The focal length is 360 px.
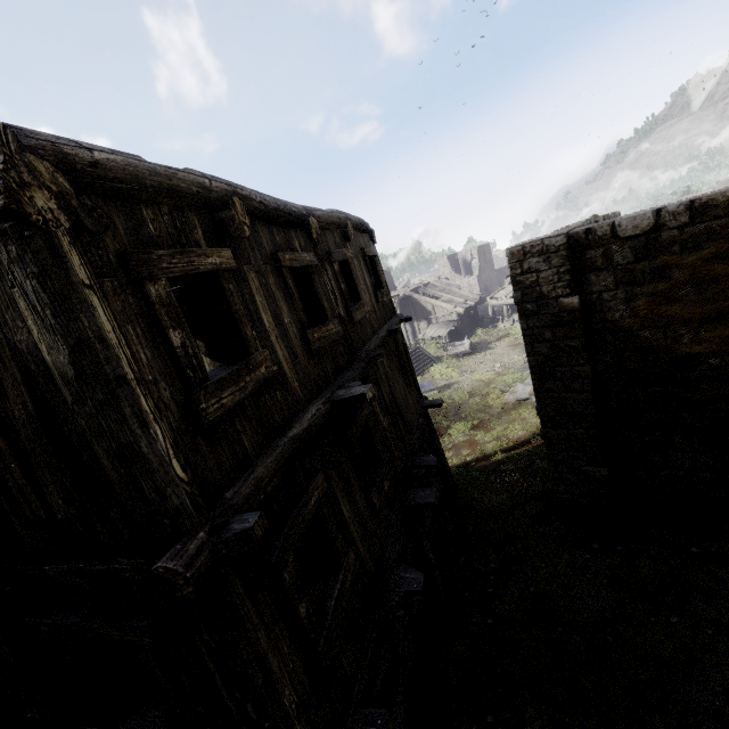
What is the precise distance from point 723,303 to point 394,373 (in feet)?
21.2

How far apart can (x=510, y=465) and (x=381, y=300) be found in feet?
28.5

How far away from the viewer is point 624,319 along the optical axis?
7.79 meters

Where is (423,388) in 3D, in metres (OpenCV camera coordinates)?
(4.02, 1.68, 25.00)

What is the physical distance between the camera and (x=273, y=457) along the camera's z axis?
11.6ft

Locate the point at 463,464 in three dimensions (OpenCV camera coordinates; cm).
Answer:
(412, 417, 1525)

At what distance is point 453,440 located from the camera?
18.1 metres

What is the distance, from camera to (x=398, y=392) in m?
8.90

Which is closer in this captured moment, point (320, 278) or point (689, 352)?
point (320, 278)

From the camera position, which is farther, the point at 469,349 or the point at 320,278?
the point at 469,349

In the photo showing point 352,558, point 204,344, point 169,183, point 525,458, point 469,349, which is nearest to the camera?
point 169,183

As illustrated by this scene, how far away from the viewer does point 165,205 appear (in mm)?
3279

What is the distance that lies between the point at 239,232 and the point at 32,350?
2.44m

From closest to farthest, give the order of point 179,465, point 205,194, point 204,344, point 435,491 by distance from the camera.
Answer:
point 179,465
point 205,194
point 435,491
point 204,344

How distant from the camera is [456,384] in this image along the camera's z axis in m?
24.0

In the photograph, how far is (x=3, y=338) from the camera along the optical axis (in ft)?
7.97

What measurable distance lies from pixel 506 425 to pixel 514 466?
12.3 ft

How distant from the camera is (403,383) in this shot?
32.1 ft

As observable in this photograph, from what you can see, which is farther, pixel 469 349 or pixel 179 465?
pixel 469 349

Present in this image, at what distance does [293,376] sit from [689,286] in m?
7.66

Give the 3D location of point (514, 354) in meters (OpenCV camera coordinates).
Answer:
(10.82, -0.70, 26.33)

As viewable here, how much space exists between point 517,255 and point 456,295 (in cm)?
3192

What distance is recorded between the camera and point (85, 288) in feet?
7.73
